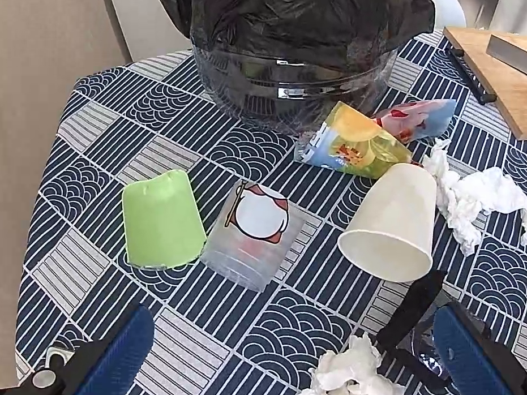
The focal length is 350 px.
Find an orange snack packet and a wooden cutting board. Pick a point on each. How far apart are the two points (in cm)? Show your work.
Orange snack packet: at (355, 149), depth: about 31.6 cm
Wooden cutting board: at (525, 89), depth: about 41.9 cm
Difference in the image plane: about 32.0 cm
Depth difference = 41.9 - 31.6 = 10.3 cm
Distance = sqrt(difference in the image plane^2 + depth difference^2) = sqrt(32.0^2 + 10.3^2) = 33.6 cm
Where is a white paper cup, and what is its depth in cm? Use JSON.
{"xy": [392, 231], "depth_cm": 25.5}
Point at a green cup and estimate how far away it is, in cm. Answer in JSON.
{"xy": [161, 218], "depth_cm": 29.8}
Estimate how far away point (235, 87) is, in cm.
32.1
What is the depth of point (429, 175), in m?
0.298
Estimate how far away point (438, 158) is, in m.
0.320
